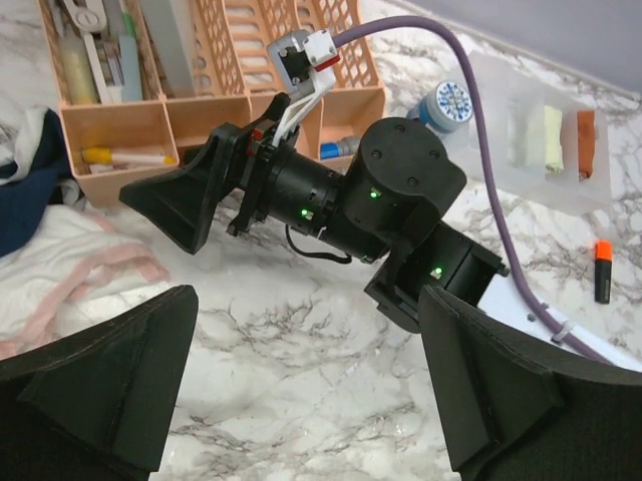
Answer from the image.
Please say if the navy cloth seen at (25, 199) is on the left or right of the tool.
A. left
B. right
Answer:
A. left
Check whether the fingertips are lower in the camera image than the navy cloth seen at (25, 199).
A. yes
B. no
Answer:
A. yes
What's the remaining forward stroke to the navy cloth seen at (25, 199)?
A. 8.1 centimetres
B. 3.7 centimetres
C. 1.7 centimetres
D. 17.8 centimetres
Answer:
D. 17.8 centimetres
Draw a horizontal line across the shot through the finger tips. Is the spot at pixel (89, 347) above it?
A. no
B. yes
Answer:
A. no
